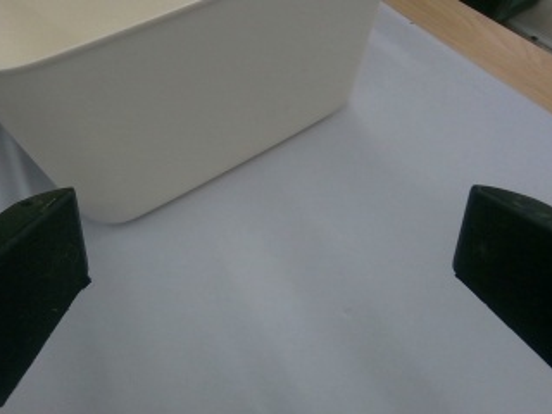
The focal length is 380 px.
Q: Out of the surface at <75, 161> and the surface at <43, 188>, which one is the farther away?
(A) the surface at <75, 161>
(B) the surface at <43, 188>
A: (B) the surface at <43, 188>
Q: Quick one: depth of the surface at <294, 269>?
(A) 151 millimetres
(B) 253 millimetres
A: (B) 253 millimetres
Q: How far are the surface at <294, 269> and the surface at <43, 188> from each other?
(A) 205 millimetres
(B) 130 millimetres
A: (A) 205 millimetres
Q: Next: the surface at <183, 359> or the surface at <301, 142>, which is closer to the camera?
(A) the surface at <183, 359>
(B) the surface at <301, 142>
A: (A) the surface at <183, 359>
